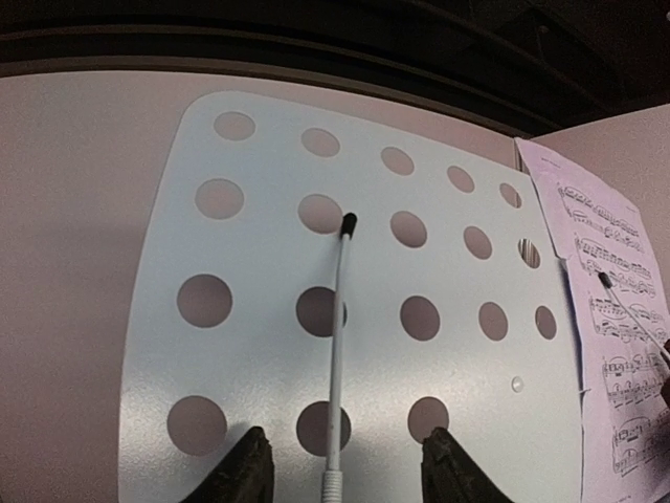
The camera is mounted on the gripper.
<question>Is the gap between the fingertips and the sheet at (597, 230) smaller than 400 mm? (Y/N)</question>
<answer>Y</answer>
